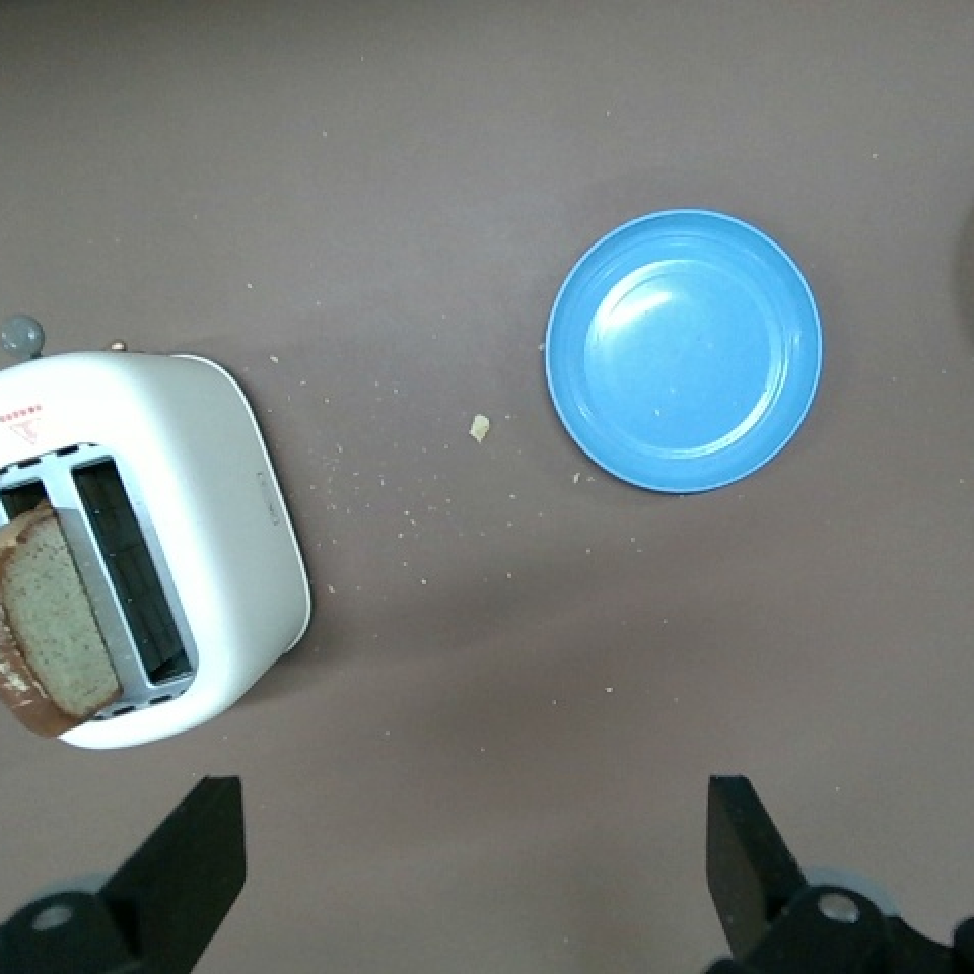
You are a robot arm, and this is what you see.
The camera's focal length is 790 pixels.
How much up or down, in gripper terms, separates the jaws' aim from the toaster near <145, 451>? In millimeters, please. up by 63
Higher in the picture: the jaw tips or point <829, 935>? the jaw tips
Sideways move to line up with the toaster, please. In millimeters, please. left by 196
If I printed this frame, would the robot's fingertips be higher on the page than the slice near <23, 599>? no
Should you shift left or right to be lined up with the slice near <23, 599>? left
